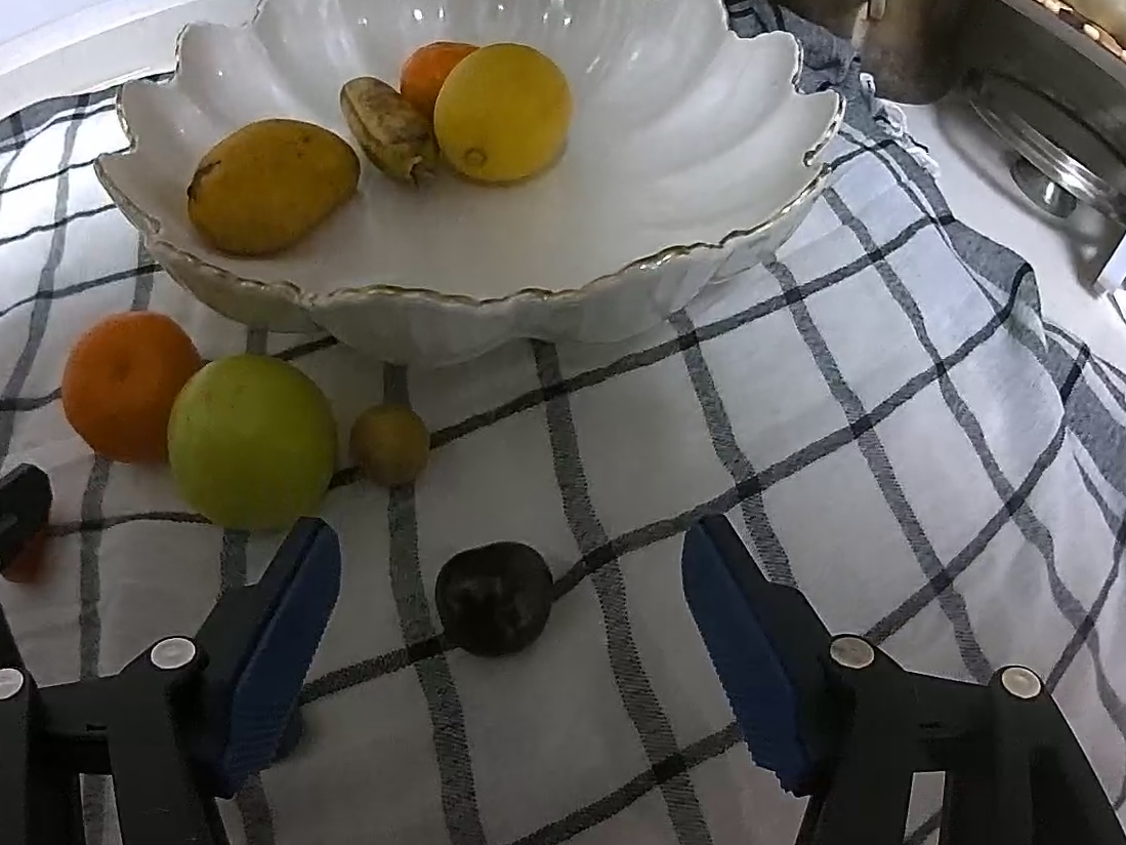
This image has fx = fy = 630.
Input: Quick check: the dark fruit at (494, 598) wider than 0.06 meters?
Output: No
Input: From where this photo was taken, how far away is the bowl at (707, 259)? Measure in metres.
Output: Approximately 0.142 meters
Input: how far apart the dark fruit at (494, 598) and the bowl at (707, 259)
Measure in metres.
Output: Approximately 0.094 meters
